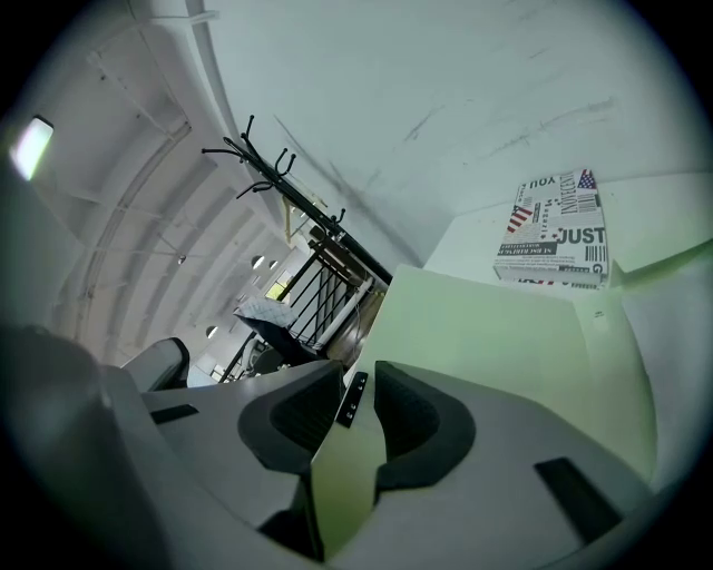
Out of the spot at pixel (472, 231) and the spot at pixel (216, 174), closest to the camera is the spot at pixel (472, 231).
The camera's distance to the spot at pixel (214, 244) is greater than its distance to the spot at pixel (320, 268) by 151.4 centimeters.
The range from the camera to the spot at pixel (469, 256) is 35.1 centimeters.
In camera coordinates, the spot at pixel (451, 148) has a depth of 32.9 centimeters.
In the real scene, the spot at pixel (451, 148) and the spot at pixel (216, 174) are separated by 434.9 centimeters, point to point.
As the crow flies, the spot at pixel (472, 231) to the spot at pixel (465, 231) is 2.9 centimeters.
